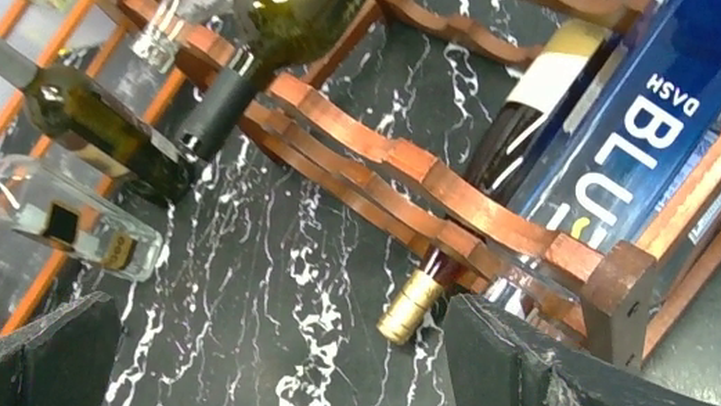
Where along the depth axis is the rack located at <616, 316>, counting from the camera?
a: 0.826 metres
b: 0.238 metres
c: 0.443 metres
b

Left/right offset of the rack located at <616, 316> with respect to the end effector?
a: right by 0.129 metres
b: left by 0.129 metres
a

